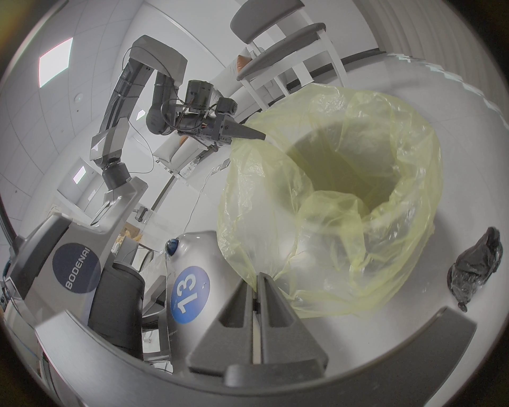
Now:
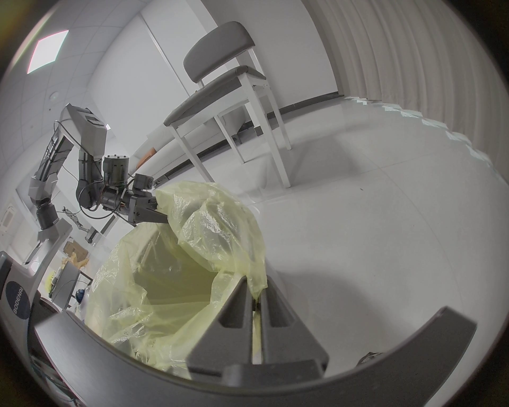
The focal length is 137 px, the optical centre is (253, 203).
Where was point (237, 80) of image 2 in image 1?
[316, 35]
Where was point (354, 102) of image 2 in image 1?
[397, 59]
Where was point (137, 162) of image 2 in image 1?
[180, 138]
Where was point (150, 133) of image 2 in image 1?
hidden
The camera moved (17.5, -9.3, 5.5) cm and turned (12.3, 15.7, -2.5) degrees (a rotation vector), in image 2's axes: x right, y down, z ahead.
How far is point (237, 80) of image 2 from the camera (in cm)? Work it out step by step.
Match in image 1: (316, 35)
Lens distortion: too large to triangulate
Depth by eye ≈ 30.0 cm
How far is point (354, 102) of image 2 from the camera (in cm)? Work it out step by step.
Match in image 1: (397, 59)
Lens distortion: too large to triangulate
Depth by eye ≈ 107.6 cm
